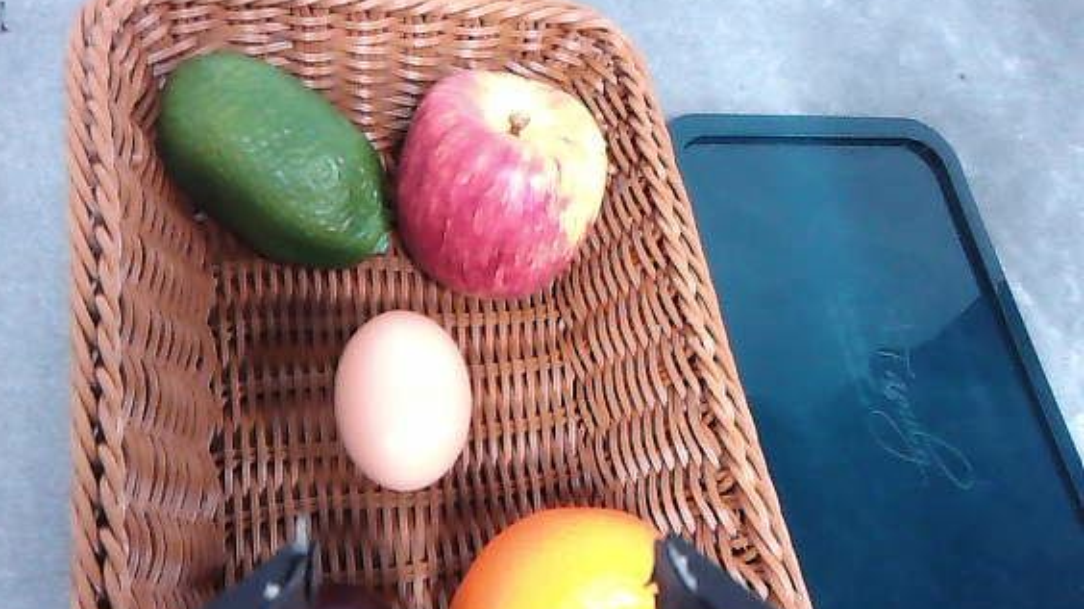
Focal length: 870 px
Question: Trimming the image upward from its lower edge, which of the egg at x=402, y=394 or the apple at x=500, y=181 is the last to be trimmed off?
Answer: the apple

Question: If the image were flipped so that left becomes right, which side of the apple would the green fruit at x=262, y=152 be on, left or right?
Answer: right

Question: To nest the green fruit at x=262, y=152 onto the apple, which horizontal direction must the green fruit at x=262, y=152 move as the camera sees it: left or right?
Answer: right

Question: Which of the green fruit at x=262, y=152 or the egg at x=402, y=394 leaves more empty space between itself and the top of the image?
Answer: the egg

